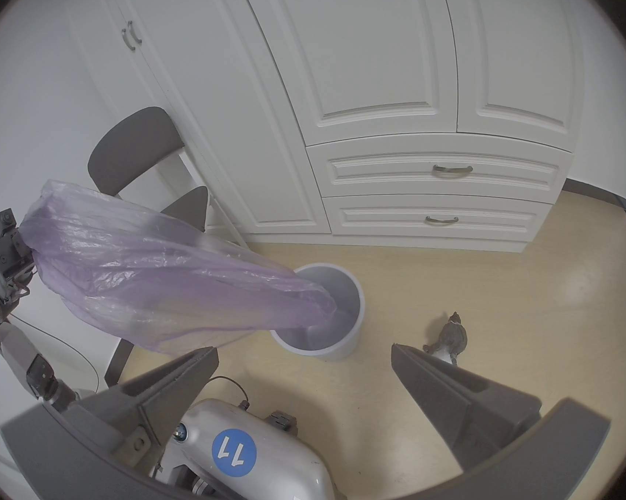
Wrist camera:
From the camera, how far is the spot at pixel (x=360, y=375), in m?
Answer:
0.486
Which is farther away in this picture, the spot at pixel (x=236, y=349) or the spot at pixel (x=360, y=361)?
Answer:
spot at pixel (x=236, y=349)
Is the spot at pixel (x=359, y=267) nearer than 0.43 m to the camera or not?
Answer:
Nope
